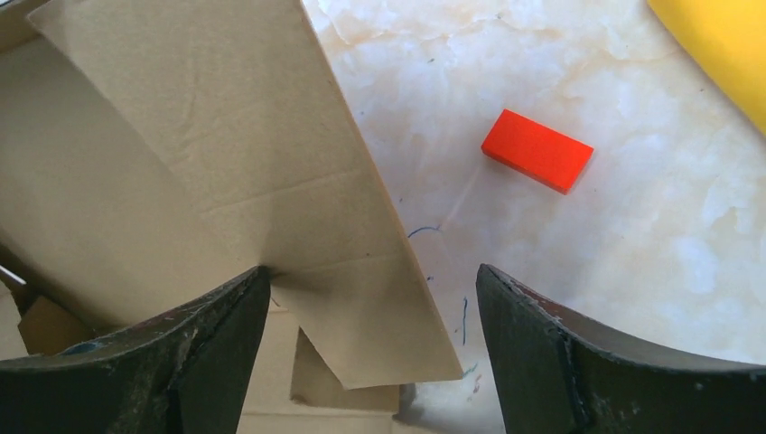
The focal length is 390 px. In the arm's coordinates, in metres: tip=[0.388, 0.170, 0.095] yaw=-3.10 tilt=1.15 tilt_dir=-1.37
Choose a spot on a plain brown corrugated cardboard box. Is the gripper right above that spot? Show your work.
Plain brown corrugated cardboard box: pixel (206, 181)
Going straight down, the gripper lands at: (372, 273)
Offset right in the picture ≈ -0.038 m
Offset up in the picture ≈ 0.025 m
Picture right, in the arm's axes = (cos(yaw), sin(yaw)) = (cos(-3.10), sin(-3.10)) = (-0.999, -0.042)
Picture up, in the arm's axes = (-sin(yaw), cos(yaw)) = (0.042, -0.999)
Move = offset right × picture right + offset up × picture up = -0.038 × (-0.999, -0.042) + 0.025 × (0.042, -0.999) = (0.039, -0.023) m
New position = tip + move = (0.388, 0.170) + (0.039, -0.023) = (0.427, 0.147) m
Distance to move = √(0.039² + (-0.023)²) = 0.045 m
Lined up (within 0.02 m)? 0.045 ≥ 0.02, so no
